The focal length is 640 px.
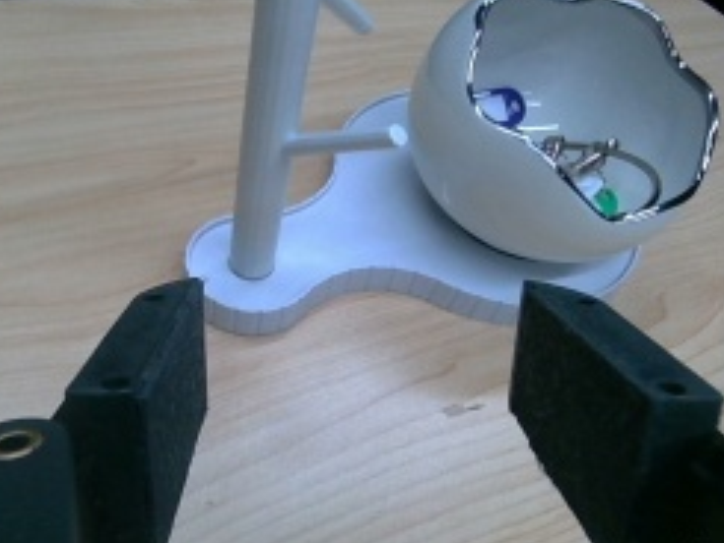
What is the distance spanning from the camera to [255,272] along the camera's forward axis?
27.3cm

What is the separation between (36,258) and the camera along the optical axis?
0.269 m

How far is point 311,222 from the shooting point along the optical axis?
30.6 centimetres

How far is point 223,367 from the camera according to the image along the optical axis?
0.257 meters

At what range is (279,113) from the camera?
0.216m

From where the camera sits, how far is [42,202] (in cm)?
29.0

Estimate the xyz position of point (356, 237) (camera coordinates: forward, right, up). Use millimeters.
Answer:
(305, -4, 16)

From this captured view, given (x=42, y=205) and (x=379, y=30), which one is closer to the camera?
(x=42, y=205)

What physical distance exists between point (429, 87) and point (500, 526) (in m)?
0.180

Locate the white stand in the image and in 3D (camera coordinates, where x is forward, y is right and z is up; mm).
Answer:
[367,240], at (306, 2, 14)

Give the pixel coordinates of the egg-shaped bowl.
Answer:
(559, 116)

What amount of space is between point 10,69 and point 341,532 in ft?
1.004

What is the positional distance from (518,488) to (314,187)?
0.582 feet

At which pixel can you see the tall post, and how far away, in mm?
(270, 101), 212 mm

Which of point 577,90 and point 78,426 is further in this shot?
point 577,90

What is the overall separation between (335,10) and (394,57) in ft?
0.781

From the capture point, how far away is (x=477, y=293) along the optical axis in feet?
0.983

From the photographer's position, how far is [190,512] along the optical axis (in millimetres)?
217

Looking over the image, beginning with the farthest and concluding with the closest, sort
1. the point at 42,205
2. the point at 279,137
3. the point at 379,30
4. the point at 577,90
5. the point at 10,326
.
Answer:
the point at 379,30 > the point at 577,90 > the point at 42,205 > the point at 10,326 > the point at 279,137

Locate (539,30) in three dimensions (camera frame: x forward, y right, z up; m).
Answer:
(0.336, 0.088, 0.121)
